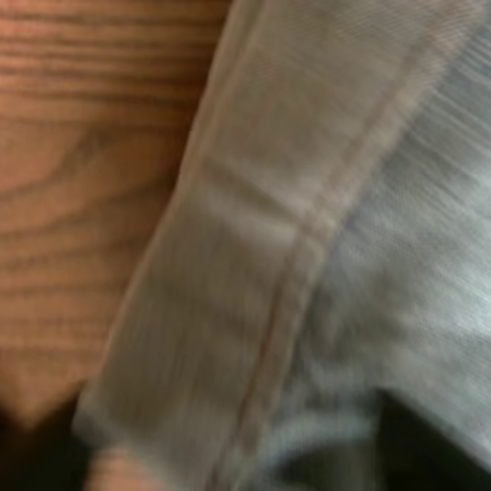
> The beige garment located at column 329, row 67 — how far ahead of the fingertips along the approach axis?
21 mm or so.
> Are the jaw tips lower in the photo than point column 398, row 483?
No.
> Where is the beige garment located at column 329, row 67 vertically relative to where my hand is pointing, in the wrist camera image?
Moving 66 mm up aligns it.
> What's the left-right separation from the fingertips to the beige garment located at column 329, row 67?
Maybe 18 mm to the right.
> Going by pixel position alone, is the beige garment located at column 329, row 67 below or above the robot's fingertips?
The beige garment located at column 329, row 67 appears above the robot's fingertips in the shot.
